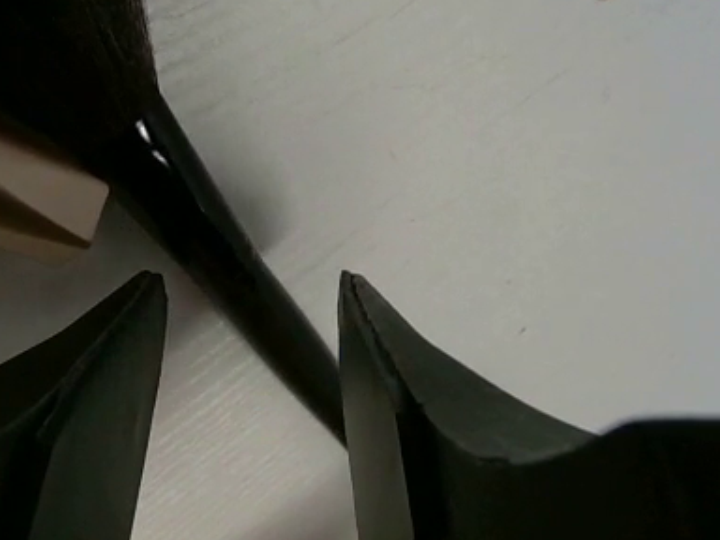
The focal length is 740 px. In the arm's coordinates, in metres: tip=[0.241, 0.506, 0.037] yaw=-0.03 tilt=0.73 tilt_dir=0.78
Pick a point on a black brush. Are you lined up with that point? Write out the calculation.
Black brush: pixel (64, 29)
Where the gripper would land if lowered straight down: (231, 275)
Gap right in the picture ~ -0.031 m
Gap up in the picture ~ 0.054 m
Picture right, in the arm's axes = (cos(yaw), sin(yaw)) = (cos(-0.03), sin(-0.03)) = (1.000, -0.030)
Picture up, in the arm's axes = (-sin(yaw), cos(yaw)) = (0.030, 1.000)
Move = gap right * picture right + gap up * picture up = -0.031 * (1.000, -0.030) + 0.054 * (0.030, 1.000) = (-0.029, 0.055) m
Goal = tip + move = (0.241, 0.506) + (-0.029, 0.055) = (0.212, 0.561) m
Length of the move = sqrt((-0.029)**2 + 0.055**2) = 0.062 m
Lined up (within 0.02 m)? 0.062 >= 0.02, so no
